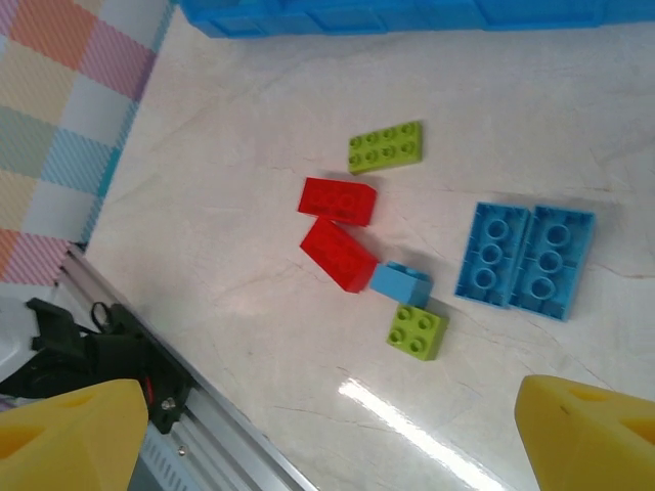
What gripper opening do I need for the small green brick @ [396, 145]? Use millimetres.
approx. 32 mm
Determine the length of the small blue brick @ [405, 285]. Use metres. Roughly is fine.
approx. 0.04 m
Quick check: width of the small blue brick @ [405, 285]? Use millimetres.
approx. 23 mm
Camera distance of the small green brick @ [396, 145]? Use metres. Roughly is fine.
approx. 0.32 m
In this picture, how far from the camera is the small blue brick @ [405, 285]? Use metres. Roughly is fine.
approx. 0.27 m
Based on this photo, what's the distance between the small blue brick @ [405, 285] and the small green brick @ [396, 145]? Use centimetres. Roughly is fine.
approx. 12 cm
